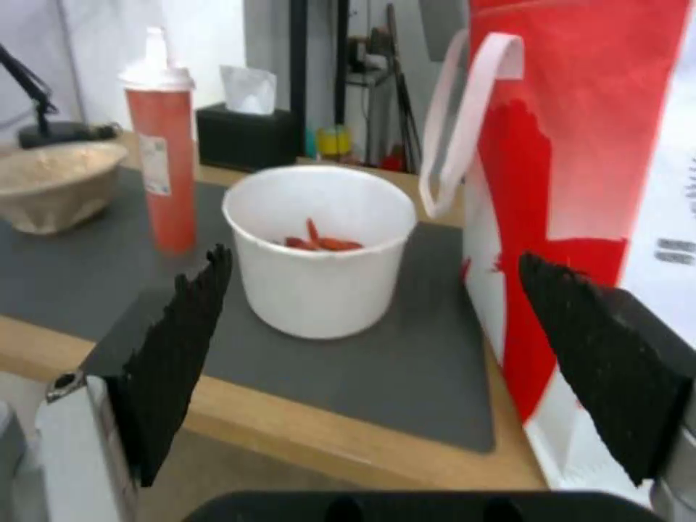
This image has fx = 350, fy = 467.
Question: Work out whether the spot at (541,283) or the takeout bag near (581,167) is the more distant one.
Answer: The takeout bag near (581,167)

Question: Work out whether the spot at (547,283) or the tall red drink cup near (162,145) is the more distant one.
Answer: The tall red drink cup near (162,145)

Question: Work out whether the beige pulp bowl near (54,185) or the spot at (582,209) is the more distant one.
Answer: The beige pulp bowl near (54,185)

